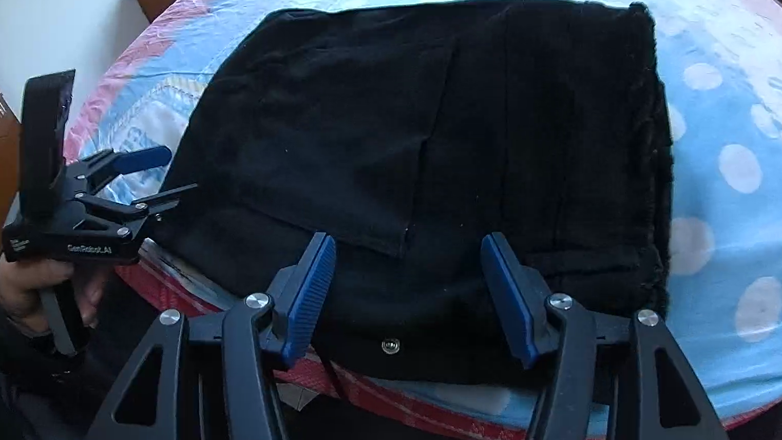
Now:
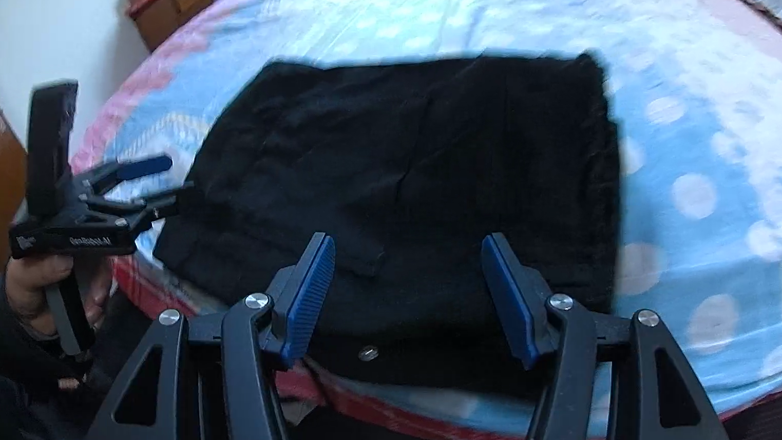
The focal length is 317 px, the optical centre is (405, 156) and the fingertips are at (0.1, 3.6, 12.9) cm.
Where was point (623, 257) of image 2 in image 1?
[672, 234]
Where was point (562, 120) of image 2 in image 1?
[607, 73]
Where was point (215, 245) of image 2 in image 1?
[215, 222]
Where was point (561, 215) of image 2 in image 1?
[607, 188]
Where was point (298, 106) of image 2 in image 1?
[302, 57]
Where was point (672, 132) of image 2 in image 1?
[712, 100]
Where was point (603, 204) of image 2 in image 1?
[653, 175]
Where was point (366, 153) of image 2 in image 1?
[384, 110]
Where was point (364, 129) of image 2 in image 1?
[381, 83]
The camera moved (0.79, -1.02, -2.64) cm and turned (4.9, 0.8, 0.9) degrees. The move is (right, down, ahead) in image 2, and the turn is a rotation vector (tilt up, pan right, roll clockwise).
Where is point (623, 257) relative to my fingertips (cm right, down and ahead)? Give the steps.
Match in image 1: (672, 234)
Lens distortion: too large to triangulate
Depth by eye ≈ 12.2 cm
Right of the camera ≈ 10.7 cm
Down from the camera ≈ 4.9 cm
Offset = (right, down, depth) - fingertips = (10.7, 4.9, 12.2) - (0.1, 3.6, 12.9) = (10.6, 1.3, -0.7) cm
Between the fingers? no
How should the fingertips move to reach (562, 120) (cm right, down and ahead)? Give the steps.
Match in image 1: (607, 73)
Lens distortion: too large to triangulate
Depth by eye ≈ 15.1 cm
Right of the camera ≈ 8.3 cm
Down from the camera ≈ -1.9 cm
Offset = (right, down, depth) - fingertips = (8.3, -1.9, 15.1) - (0.1, 3.6, 12.9) = (8.2, -5.5, 2.2) cm
Between the fingers? no
